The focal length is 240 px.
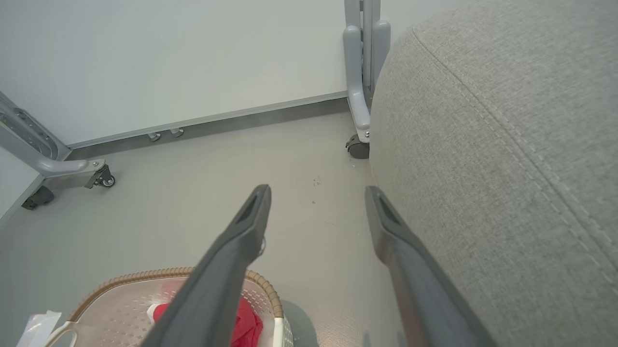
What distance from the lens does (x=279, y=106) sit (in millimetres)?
682

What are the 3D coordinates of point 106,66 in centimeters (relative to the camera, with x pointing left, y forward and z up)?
(50.6, 57.6, 26.8)

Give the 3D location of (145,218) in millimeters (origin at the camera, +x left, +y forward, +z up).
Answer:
(410, 592, -115)

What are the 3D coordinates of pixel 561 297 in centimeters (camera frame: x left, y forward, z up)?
(-10.9, 9.6, -5.4)

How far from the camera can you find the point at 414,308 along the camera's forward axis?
0.06 metres

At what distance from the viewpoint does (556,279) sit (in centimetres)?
9.9

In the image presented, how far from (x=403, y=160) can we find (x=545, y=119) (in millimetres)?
112

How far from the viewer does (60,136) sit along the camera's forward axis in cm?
72.9

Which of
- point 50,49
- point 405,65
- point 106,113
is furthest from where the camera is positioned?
point 106,113

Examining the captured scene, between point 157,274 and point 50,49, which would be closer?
point 157,274

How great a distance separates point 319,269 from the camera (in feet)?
1.40

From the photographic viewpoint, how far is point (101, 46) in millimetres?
543

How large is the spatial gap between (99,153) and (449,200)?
1080 mm

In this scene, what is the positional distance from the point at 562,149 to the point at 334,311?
366mm

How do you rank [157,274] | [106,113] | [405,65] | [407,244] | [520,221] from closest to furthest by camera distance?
[407,244] → [520,221] → [405,65] → [157,274] → [106,113]

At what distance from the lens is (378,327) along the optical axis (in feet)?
1.16

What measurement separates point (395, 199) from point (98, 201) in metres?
0.81

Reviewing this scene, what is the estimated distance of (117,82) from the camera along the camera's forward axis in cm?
61.0

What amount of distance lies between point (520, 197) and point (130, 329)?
1.652 feet

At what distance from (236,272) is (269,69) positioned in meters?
0.61

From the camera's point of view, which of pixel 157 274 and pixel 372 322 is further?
pixel 372 322

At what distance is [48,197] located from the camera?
710 mm

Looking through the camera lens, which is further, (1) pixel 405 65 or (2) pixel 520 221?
(1) pixel 405 65
